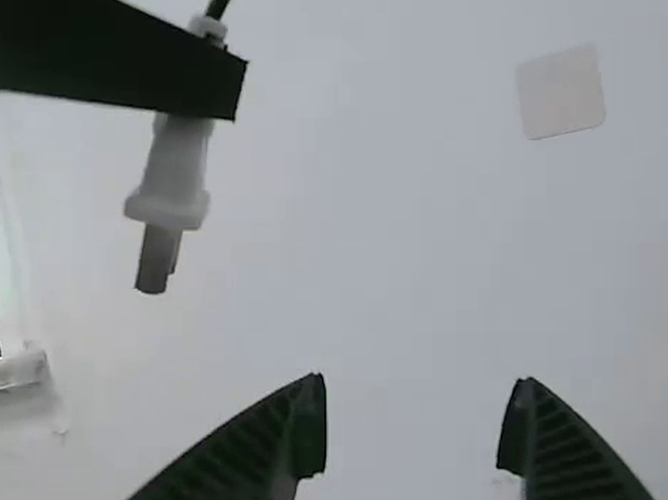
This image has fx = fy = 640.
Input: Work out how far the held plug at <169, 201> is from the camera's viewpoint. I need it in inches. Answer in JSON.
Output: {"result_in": 4.5}
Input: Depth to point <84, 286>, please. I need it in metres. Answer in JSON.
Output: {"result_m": 0.655}
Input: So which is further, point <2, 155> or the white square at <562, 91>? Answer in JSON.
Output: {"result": "point <2, 155>"}
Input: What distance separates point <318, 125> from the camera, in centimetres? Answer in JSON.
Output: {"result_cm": 51.4}
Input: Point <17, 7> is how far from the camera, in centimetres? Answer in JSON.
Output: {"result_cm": 8.7}
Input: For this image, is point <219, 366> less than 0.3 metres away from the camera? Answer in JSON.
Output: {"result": false}
